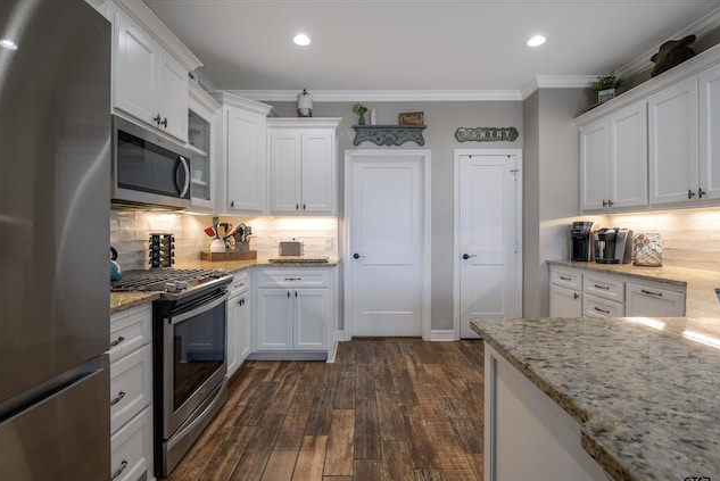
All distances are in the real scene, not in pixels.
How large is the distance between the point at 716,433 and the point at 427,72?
11.3ft

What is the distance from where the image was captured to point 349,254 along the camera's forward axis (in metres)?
3.83

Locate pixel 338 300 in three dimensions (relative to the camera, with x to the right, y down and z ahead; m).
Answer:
(-0.25, 0.69, 3.82)

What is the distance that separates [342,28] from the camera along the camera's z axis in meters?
2.59

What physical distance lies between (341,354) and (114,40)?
117 inches

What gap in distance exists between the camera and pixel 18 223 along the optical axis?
798mm

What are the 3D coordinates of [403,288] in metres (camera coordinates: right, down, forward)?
(0.51, 0.56, 3.92)

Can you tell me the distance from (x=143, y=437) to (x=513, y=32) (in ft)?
11.7

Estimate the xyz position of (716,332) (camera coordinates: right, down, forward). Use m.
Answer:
(0.94, 0.24, 0.88)

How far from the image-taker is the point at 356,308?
12.9ft

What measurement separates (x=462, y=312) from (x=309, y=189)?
2.20 metres

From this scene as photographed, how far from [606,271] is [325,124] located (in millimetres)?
2834

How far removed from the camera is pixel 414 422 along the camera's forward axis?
2169mm

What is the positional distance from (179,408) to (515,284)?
344 cm

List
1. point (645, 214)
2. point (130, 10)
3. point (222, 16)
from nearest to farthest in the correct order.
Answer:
point (130, 10) → point (222, 16) → point (645, 214)

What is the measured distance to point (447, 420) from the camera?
7.21 ft

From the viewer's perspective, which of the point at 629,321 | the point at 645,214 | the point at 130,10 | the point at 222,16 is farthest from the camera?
the point at 645,214

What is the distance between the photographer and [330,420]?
2.19m

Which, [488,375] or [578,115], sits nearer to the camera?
[488,375]

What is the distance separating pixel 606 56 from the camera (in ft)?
9.92

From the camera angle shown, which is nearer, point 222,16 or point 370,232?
point 222,16

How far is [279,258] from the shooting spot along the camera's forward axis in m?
3.37
